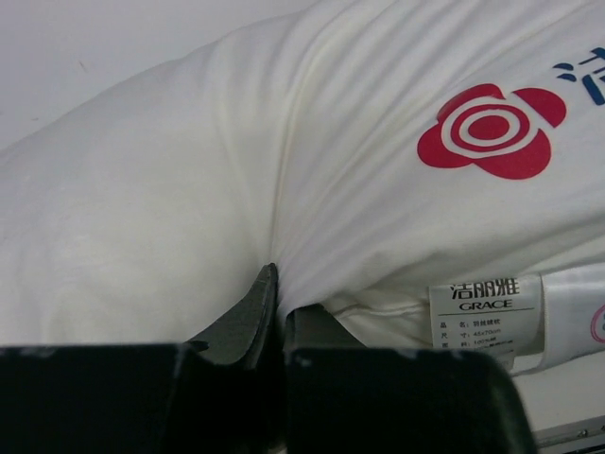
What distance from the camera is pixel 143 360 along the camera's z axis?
1.31 inches

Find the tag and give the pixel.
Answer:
(484, 305)

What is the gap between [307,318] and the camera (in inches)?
3.63

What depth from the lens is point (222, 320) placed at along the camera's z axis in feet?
0.30

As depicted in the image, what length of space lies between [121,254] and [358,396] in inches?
8.86

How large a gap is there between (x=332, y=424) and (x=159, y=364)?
16mm

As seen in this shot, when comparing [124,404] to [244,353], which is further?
[244,353]

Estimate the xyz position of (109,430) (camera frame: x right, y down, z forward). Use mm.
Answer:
(-15, 16, 30)

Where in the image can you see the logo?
(492,130)

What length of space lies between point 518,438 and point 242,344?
0.179ft

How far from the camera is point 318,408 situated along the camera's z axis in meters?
0.03

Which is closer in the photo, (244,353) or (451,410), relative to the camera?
(451,410)

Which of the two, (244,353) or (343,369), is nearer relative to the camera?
(343,369)

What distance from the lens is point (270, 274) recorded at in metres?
0.13

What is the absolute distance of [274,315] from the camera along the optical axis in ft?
0.32

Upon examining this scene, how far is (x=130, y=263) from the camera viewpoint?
0.735 ft

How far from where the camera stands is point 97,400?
3.1 cm

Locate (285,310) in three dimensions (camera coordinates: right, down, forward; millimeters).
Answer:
(-4, 22, 100)
